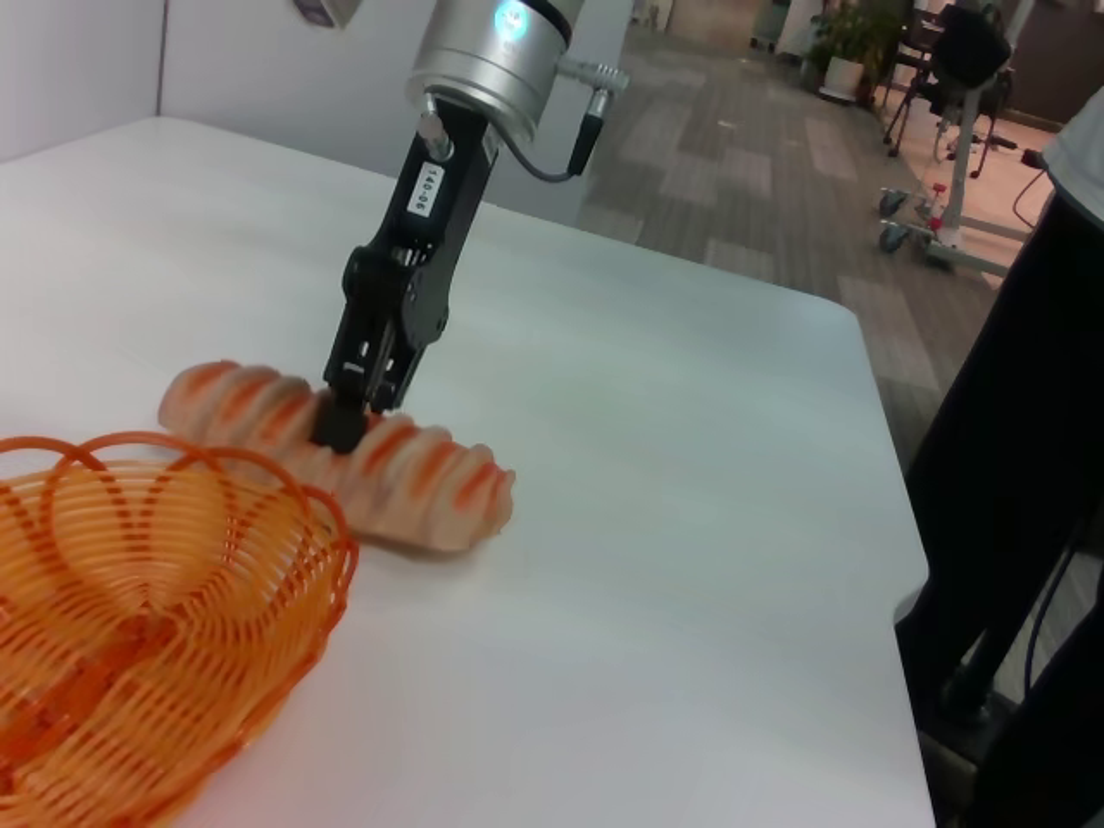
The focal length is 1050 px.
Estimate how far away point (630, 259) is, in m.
0.777
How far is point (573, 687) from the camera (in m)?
0.354
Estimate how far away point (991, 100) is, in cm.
390.2
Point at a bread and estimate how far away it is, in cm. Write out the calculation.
Position in the image: (425, 490)
Edges: (164, 394), (507, 520)
Size in the image = √((507 - 164)² + (520 - 394)²) = 365 px
Real size ≈ 14.4 cm
Distance = focal length × real size / size in the image = 1050 × 14.4 / 365 = 41.4 cm
